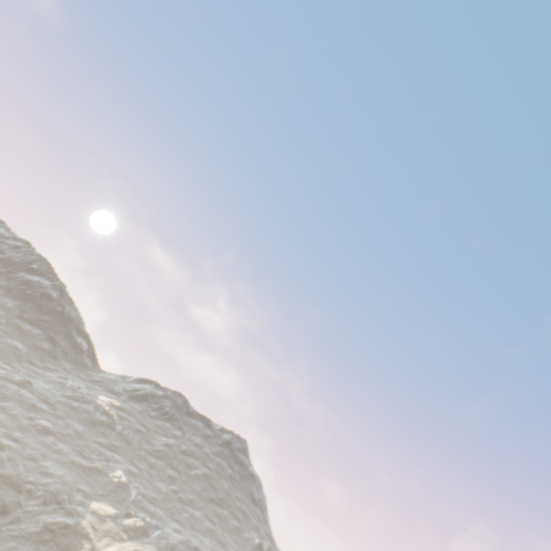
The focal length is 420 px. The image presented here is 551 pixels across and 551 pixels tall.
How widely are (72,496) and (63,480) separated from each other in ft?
8.10

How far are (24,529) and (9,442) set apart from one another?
15.5 meters

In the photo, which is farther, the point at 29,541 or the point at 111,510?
the point at 111,510

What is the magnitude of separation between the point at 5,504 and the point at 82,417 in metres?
37.1

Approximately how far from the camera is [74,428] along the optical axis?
230 ft

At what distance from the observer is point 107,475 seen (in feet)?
205

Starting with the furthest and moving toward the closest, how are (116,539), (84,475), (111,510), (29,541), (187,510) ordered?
1. (187,510)
2. (84,475)
3. (111,510)
4. (116,539)
5. (29,541)

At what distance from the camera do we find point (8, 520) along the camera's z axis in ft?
128

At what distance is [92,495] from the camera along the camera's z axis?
5558 centimetres

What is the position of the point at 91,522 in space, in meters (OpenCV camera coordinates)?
(-21.01, 28.73, 48.11)

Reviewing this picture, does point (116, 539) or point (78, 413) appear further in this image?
point (78, 413)

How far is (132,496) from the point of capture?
205 feet

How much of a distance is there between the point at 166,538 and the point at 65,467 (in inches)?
651

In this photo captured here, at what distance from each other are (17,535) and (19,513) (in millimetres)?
4137

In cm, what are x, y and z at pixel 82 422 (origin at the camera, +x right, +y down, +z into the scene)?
(-3357, 2631, 7471)

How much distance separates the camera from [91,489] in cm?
5664

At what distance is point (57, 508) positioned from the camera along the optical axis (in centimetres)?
4543

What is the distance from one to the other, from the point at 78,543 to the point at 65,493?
877cm

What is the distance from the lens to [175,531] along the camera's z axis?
61283mm

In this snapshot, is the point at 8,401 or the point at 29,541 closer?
the point at 29,541

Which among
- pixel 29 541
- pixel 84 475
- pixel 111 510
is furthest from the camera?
pixel 84 475

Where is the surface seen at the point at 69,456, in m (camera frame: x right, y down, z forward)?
(-28.92, 26.02, 59.99)

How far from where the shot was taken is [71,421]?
7181cm
